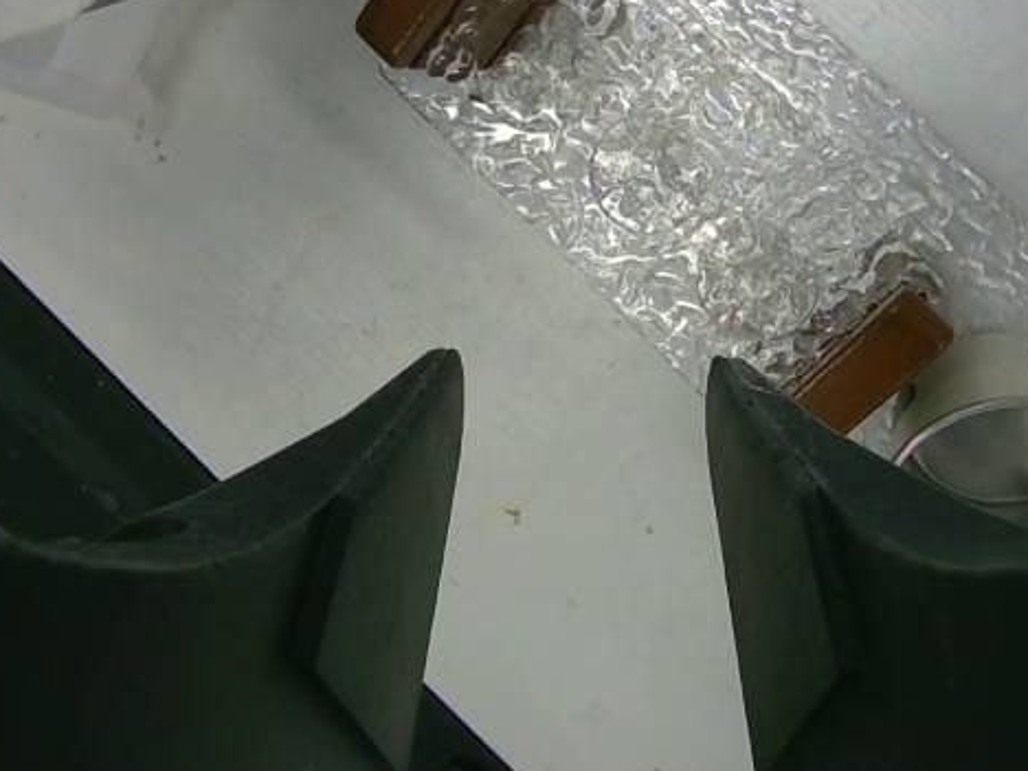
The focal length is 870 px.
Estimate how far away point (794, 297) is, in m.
0.317
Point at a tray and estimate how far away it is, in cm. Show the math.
Pixel: (712, 161)
Edge pixels: (646, 338), (884, 85)
Apparent size = sqrt((884 - 646)^2 + (338 - 85)^2) = 347 px
Physical size ≈ 12.8 cm
Depth = focal length * physical size / apparent size = 870 * 12.8 / 347 = 32.1 cm
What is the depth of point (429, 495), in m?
0.121
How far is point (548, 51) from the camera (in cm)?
32.5
